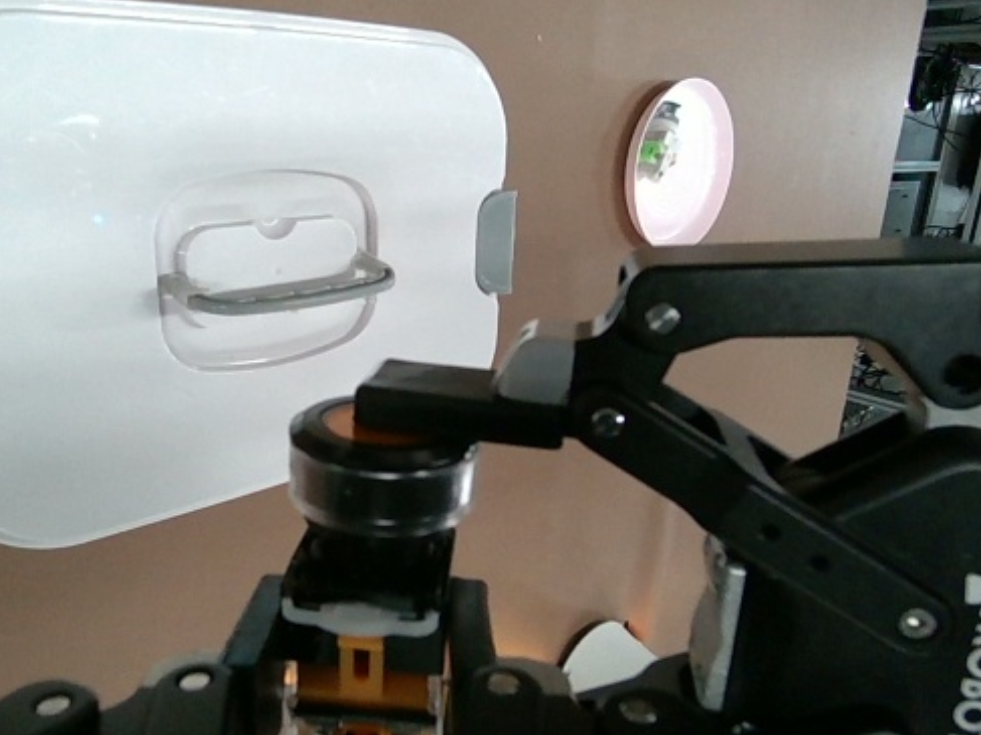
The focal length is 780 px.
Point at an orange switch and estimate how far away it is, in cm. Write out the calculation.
Position in the image: (377, 470)
Edge pixels: (289, 459), (473, 479)
Span in pixels = √((473 - 289)² + (479 - 459)²) = 185 px
Physical span ≈ 3.0 cm
Distance = focal length × physical span / span in pixels = 780 × 3.0 / 185 = 12.6 cm
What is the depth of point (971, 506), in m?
0.127
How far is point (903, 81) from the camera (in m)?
1.190
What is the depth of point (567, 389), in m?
0.145
